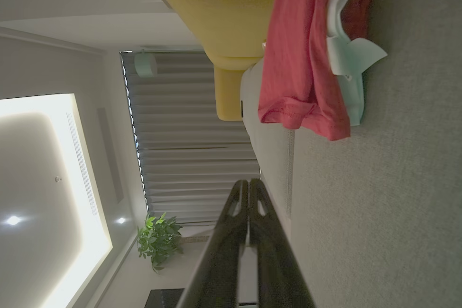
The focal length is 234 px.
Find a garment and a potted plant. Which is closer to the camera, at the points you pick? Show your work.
Garment: at (303, 73), depth ≈ 18.9 cm
Potted plant: at (158, 239), depth ≈ 350.2 cm
Comparison: 18.9 < 350.2
Closer to the camera: garment
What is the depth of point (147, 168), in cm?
402.9
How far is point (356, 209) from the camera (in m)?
0.204
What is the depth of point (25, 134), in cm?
207.2
